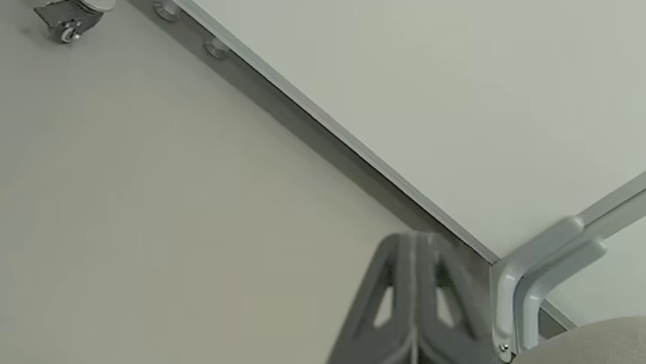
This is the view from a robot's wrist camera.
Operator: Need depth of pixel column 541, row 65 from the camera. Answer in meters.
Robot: about 0.79 m
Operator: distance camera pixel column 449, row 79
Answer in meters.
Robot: about 0.83 m
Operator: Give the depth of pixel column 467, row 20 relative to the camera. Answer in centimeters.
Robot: about 78 cm
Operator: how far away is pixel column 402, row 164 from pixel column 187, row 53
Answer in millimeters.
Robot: about 365 mm
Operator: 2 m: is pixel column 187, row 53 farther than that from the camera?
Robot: no
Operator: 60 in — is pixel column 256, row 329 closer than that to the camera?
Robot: yes
